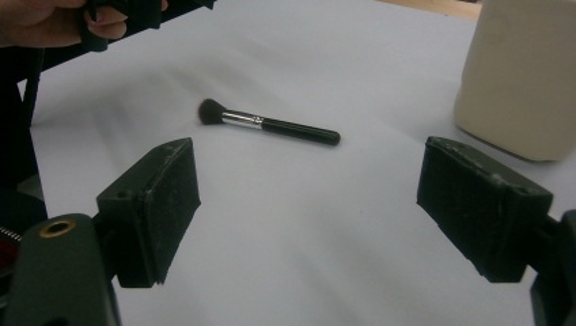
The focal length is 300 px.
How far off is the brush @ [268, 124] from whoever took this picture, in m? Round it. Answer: Roughly 0.27 m from the viewpoint.
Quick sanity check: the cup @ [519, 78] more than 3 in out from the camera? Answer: Yes
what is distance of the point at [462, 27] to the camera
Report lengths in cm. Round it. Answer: About 35 cm from the camera.
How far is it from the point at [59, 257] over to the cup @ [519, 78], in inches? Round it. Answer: ~9 in
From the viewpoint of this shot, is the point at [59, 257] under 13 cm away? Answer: Yes
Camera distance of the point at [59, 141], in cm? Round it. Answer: 33 cm or so.
